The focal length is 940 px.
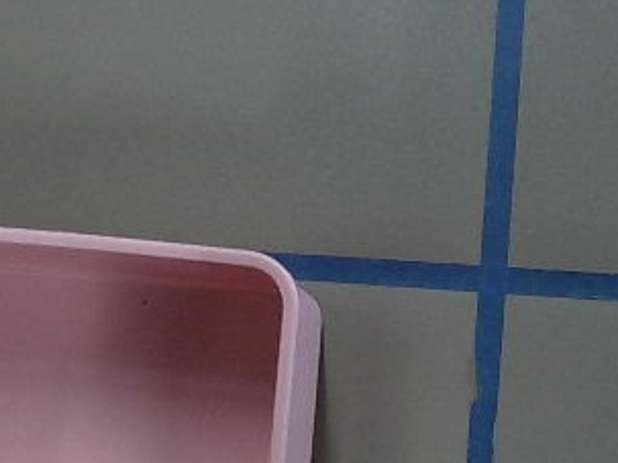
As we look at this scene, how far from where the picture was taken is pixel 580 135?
13.69 inches

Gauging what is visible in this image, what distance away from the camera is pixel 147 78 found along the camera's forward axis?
0.377m

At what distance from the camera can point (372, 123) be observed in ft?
1.184

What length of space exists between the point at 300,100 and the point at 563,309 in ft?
0.418

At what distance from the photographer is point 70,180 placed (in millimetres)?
379

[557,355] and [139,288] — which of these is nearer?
[557,355]

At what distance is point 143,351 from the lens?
367 millimetres

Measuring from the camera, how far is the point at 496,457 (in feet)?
1.129

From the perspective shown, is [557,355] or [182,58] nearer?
[557,355]

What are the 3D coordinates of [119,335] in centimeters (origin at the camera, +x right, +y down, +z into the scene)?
(-7.3, 4.0, 36.9)

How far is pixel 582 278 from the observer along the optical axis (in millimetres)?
344

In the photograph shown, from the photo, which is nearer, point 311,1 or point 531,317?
point 531,317

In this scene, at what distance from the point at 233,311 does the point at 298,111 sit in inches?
3.18

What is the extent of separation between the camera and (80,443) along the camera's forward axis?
0.368 meters

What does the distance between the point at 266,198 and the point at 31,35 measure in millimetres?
116

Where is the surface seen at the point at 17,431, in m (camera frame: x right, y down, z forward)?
(-0.113, 0.078, 0.373)

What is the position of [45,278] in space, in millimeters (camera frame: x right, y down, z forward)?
(-102, 18, 375)

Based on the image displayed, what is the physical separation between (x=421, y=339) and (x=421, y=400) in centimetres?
2.3

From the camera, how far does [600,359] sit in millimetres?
341

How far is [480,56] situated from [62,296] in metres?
0.186

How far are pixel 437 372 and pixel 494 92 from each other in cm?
10.8
